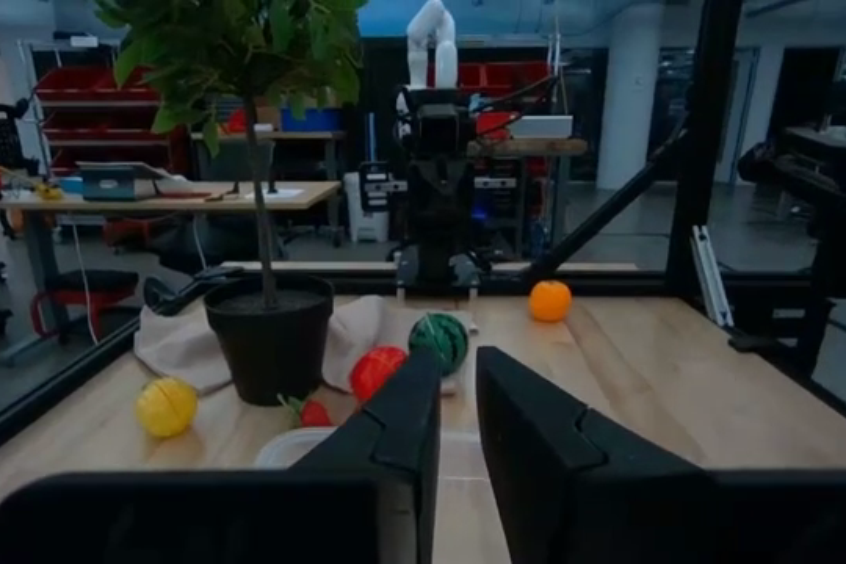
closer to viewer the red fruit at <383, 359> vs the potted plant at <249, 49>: potted plant
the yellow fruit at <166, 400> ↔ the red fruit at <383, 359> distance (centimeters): 18
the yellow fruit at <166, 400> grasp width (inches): 2
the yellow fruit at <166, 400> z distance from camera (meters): 0.42
